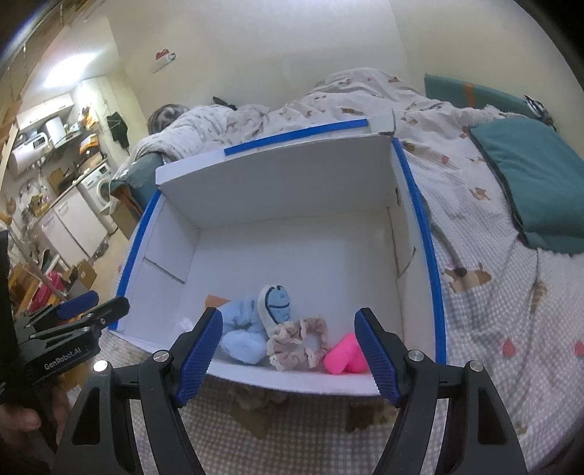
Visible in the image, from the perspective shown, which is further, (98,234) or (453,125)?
(98,234)

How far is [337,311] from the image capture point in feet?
0.83

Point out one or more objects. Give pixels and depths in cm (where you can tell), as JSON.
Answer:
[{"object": "teal pillow", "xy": [529, 182]}, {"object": "light blue plush", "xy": [241, 328], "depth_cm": 25.1}, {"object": "beige scrunchie", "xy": [295, 341], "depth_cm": 21.8}, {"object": "white cardboard box", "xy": [425, 237], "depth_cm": 14.4}]

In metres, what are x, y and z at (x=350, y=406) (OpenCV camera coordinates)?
(0.061, 0.155, 0.184)

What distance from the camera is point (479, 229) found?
26.1cm

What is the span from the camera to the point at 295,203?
1.029ft

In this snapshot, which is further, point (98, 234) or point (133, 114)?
point (133, 114)

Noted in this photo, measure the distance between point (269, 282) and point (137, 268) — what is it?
18.6 centimetres

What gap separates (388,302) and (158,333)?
0.32 m

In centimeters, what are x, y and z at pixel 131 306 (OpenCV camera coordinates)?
(-20.9, 7.0, 23.7)

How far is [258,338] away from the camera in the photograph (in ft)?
0.77

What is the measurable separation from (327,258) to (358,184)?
0.10m

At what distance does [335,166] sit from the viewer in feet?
0.81

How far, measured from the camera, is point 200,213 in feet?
1.15

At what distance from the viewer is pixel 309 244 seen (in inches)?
12.10

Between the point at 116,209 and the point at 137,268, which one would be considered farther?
the point at 116,209

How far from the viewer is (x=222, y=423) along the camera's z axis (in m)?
0.19

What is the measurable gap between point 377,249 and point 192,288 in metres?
0.29
